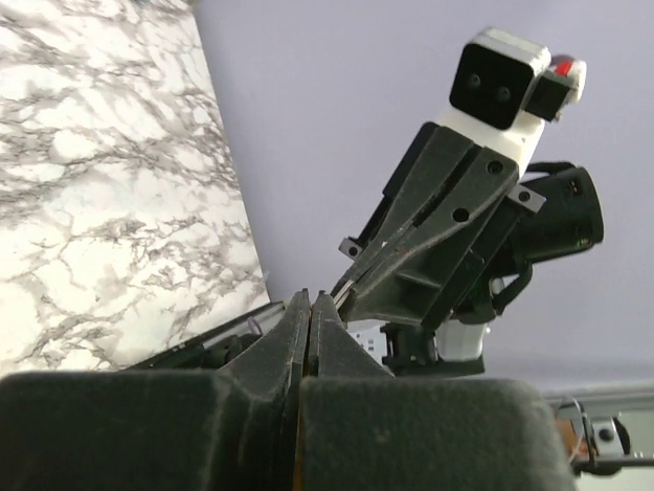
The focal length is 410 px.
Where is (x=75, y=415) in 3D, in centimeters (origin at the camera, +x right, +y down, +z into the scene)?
(-2.0, 1.3, 3.2)

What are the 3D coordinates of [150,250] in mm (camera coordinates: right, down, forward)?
(-294, 9, 681)

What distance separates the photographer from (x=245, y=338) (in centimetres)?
75.3

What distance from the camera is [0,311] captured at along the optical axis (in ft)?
1.54

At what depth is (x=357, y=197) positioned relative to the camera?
35.25 inches

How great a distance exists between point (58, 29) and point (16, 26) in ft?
0.21

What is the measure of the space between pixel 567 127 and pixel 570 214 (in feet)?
1.80

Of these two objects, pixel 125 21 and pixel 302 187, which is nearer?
pixel 125 21

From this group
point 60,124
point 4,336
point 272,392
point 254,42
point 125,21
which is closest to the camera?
point 272,392

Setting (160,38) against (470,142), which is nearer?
(470,142)

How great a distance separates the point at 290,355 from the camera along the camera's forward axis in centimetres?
8.9

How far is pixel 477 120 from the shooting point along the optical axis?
24.4 cm

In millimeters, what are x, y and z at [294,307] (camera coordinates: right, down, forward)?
(-10, 19, 126)

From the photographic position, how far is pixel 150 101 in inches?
30.00

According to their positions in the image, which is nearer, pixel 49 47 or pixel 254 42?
pixel 49 47

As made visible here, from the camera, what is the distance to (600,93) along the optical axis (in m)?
0.69

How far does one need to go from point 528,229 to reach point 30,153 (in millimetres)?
603

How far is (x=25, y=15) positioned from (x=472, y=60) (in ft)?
2.15

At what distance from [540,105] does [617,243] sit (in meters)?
0.63

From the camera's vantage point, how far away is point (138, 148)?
0.71 m

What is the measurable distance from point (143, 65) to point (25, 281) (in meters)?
0.47

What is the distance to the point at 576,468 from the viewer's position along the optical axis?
1.993 feet

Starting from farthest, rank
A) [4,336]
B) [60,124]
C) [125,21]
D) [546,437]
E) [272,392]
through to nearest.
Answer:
[125,21] → [60,124] → [4,336] → [272,392] → [546,437]
